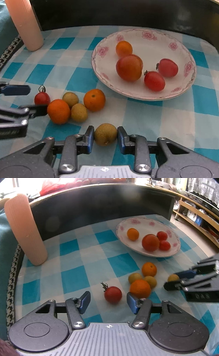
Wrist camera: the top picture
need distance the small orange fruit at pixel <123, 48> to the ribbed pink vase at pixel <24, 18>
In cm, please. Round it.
Roughly 25 centimeters
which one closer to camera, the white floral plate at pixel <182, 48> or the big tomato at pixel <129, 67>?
The big tomato
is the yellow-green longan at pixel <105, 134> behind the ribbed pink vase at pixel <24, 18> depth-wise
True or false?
False
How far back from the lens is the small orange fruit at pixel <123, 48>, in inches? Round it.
Roughly 9 inches
